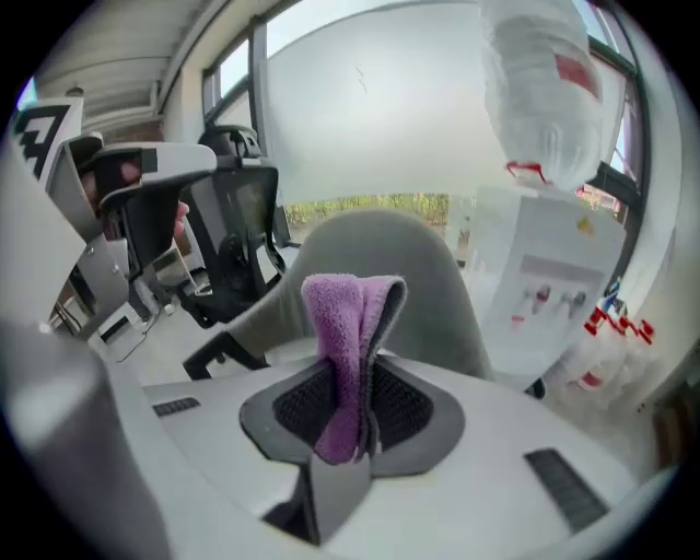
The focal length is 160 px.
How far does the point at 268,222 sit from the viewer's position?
76.1 cm

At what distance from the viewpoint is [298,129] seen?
0.885 metres

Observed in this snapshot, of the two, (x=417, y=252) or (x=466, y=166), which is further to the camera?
(x=466, y=166)

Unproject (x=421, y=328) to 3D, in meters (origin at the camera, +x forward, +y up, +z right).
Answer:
(0.248, -0.086, 0.109)

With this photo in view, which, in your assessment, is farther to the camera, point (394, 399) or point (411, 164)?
point (411, 164)

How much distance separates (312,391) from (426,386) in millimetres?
55

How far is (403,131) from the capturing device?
2.261 feet

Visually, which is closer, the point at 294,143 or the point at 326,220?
the point at 326,220

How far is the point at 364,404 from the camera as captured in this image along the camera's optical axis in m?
0.094

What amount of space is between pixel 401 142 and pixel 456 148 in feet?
0.942

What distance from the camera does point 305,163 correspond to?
1.013 metres

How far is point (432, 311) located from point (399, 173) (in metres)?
0.875

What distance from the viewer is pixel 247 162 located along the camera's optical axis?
464 millimetres

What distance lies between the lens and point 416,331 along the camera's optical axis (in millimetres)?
255

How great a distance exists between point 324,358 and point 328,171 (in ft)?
3.843

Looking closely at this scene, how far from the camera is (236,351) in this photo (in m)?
0.302

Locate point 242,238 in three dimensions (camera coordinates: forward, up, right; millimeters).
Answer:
(638, 162, -495)
